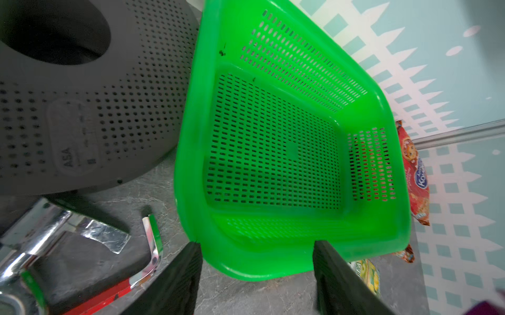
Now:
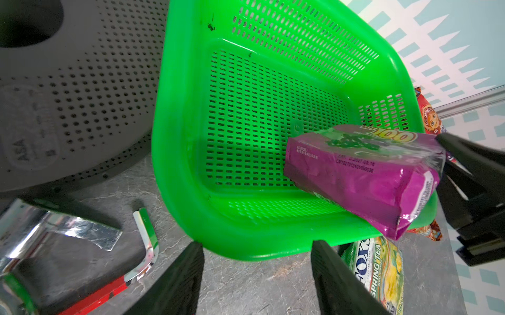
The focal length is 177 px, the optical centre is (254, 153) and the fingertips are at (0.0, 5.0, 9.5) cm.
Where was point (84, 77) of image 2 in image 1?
[124, 95]
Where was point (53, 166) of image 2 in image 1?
[91, 173]
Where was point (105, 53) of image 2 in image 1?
[142, 75]
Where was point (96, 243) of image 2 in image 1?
[107, 246]
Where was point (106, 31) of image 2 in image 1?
[145, 56]
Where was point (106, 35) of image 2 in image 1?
[145, 59]
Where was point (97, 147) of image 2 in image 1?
[129, 159]
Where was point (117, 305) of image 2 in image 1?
[118, 307]
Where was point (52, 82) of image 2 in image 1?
[98, 98]
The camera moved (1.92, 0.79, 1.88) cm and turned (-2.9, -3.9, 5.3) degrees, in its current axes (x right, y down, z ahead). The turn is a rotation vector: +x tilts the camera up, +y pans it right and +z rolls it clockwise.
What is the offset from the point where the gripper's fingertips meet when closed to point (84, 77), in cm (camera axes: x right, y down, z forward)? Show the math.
Match in image 1: (124, 95)
Lens distortion: small
With the camera's turn undone = (124, 95) rotated by (2.9, 3.9, -5.3) degrees = (135, 99)
Shift in x = 135 - 84 = 51 px
Pixels from centre = 135 - 254 = -119 px
Depth = (focal length * move right - pixels from centre * move ahead) / shift = (177 * 1.92 - (-119) * 1.88) / 51 = (339.84 - (-223.72)) / 51 = 563.56 / 51 = 11.1 cm
Right of the camera ~ -10.7 cm
Down from the camera ~ -4.5 cm
Offset = (right, down, depth) - fingertips = (-10.7, -4.5, 11.1) - (0.0, 5.0, 9.5) = (-10.7, -9.5, 1.6) cm
Between the fingers? no
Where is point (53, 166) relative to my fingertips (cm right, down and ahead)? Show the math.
Match in image 1: (91, 173)
Lens distortion: small
With the camera's turn undone = (91, 173) rotated by (2.9, 3.9, -5.3) degrees = (115, 177)
Shift in x = 115 - 53 = 62 px
Pixels from centre = 115 - 254 = -139 px
Depth = (focal length * move right - pixels from centre * move ahead) / shift = (177 * 1.92 - (-139) * 1.88) / 62 = (339.84 - (-261.32)) / 62 = 601.16 / 62 = 9.7 cm
Right of the camera = (x - centre x) * depth / focal length = (53 - 254) * 9.7 / 177 = -11.0 cm
Down from the camera = (y - centre y) * depth / focal length = (166 - 153) * 9.7 / 177 = 0.7 cm
Offset = (right, down, depth) - fingertips = (-11.0, 0.7, 9.7) - (0.0, 5.0, 9.5) = (-11.0, -4.3, 0.2) cm
Between the fingers? no
